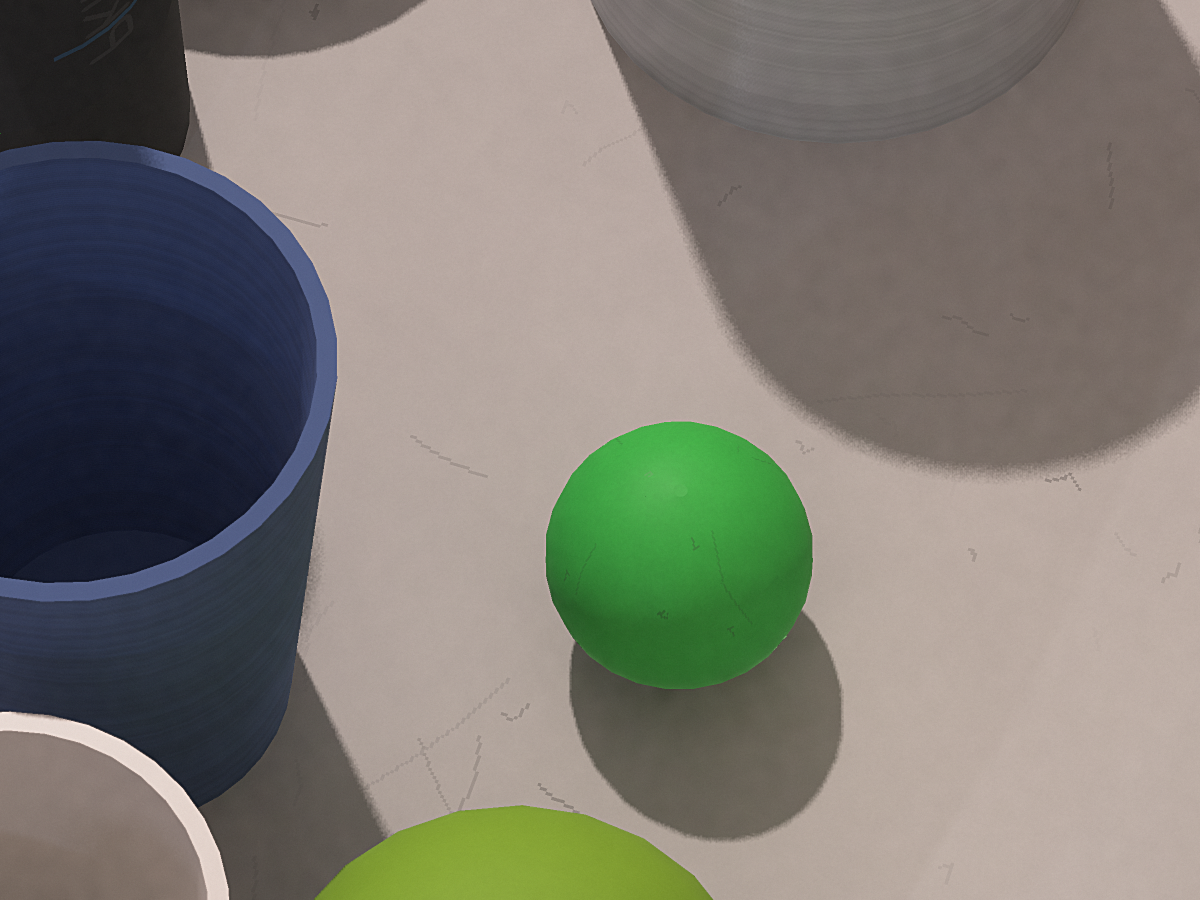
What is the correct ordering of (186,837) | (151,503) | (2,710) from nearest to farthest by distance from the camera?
(186,837) < (2,710) < (151,503)

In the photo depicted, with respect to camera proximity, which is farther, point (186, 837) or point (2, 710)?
point (2, 710)

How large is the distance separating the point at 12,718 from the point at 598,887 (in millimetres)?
88

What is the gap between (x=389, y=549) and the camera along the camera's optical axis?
0.889 metres

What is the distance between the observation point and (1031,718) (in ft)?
2.865

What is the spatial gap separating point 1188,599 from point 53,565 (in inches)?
7.29

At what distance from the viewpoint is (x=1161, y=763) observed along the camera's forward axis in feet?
2.852

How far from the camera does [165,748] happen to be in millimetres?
835

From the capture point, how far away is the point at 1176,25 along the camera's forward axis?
3.081 ft

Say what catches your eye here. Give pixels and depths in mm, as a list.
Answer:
- ball (679, 555): 842 mm

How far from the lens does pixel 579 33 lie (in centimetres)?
93.8

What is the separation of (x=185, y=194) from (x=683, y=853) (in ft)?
0.450

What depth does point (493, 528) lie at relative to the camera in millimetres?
890

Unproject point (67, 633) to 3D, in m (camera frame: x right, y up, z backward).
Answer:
(-0.077, -0.027, -0.784)

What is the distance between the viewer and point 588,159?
92.6 cm

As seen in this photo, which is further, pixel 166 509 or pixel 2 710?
pixel 166 509

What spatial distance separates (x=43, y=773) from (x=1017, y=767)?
0.169m

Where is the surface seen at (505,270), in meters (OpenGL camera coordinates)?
(-0.016, 0.030, -0.915)
